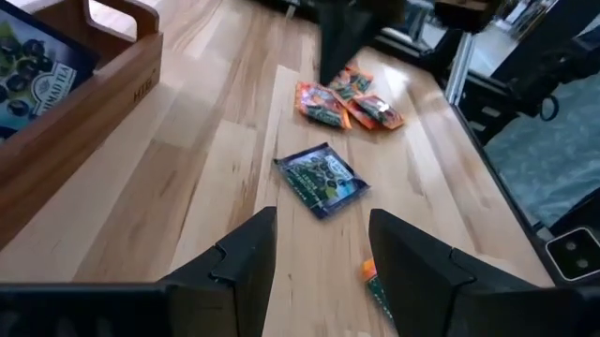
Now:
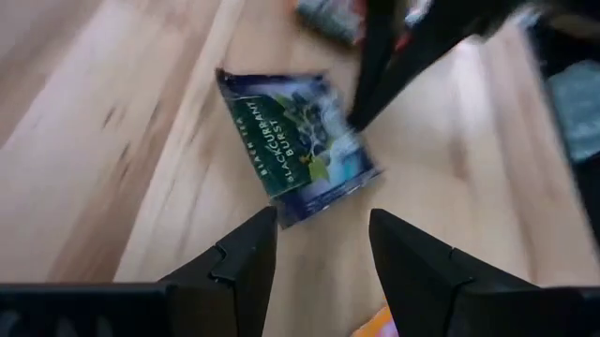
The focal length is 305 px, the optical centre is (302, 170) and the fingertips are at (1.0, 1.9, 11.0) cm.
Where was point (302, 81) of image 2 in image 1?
[315, 150]
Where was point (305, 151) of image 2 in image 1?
[322, 185]
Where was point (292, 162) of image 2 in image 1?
[316, 191]
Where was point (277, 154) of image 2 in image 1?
[309, 189]
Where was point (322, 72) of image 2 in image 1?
[325, 143]
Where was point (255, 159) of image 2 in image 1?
[299, 193]
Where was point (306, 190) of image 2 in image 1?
[326, 202]
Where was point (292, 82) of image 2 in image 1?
[310, 152]
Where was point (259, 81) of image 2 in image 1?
[294, 158]
